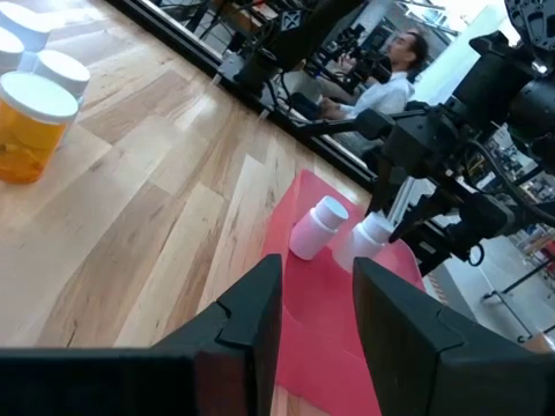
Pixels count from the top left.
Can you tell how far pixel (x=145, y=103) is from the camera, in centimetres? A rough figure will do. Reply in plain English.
Maybe 48 cm.
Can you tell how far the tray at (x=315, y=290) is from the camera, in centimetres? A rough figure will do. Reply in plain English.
Maybe 41 cm.
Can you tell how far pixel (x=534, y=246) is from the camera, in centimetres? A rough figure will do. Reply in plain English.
Maybe 360 cm.
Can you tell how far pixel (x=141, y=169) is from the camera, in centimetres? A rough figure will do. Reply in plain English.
Maybe 38 cm.
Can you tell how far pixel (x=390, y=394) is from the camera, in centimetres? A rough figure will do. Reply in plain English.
Maybe 8 cm.
